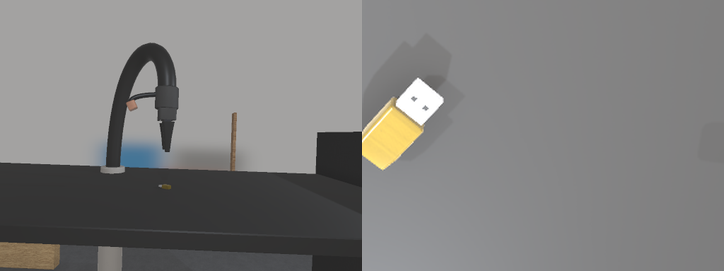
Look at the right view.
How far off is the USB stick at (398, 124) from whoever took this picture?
Around 219 millimetres.
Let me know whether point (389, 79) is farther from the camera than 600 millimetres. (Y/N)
N.
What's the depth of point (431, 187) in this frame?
Around 243 millimetres.
